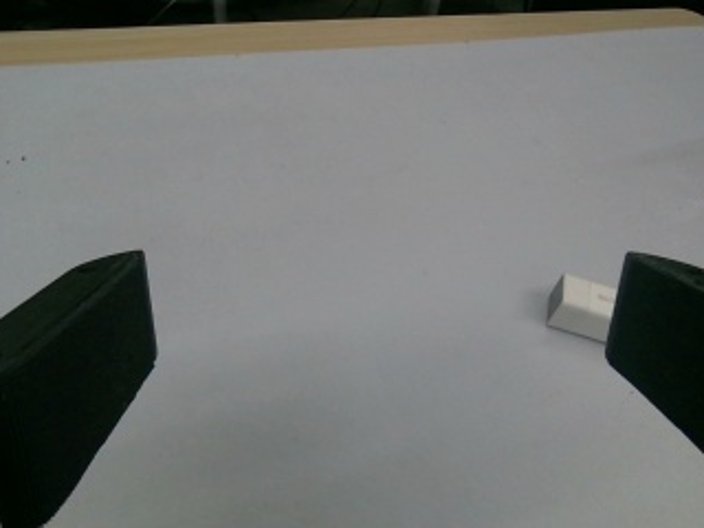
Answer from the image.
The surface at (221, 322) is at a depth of 21 cm.
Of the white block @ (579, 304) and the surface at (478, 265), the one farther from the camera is the surface at (478, 265).
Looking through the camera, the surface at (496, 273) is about 25 cm away.
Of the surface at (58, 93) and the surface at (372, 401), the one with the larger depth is the surface at (58, 93).
